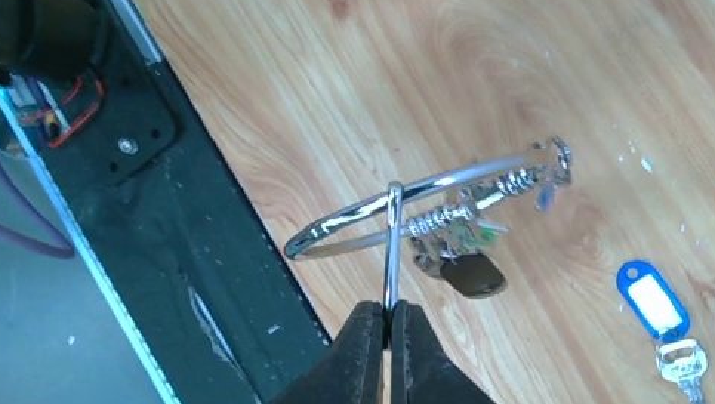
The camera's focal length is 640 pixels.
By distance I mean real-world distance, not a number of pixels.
[INFO] Euclidean distance the spot at pixel (33, 225) to the spot at pixel (212, 19): 7.8 inches
[INFO] camera depth of the spot at pixel (133, 126): 16.8 inches
[INFO] which farther the spot at pixel (538, 342) or the spot at pixel (212, 19): The spot at pixel (212, 19)
[INFO] real distance the spot at pixel (14, 274) to the spot at pixel (538, 342): 14.8 inches
[INFO] the spot at pixel (14, 274) vs the spot at pixel (274, 114) farther: The spot at pixel (14, 274)
[INFO] range to the spot at pixel (151, 160): 16.9 inches
[INFO] the spot at pixel (33, 225) depth (from camera): 18.2 inches
[INFO] straight-line distance the spot at pixel (274, 114) to the spot at pixel (151, 160): 3.6 inches
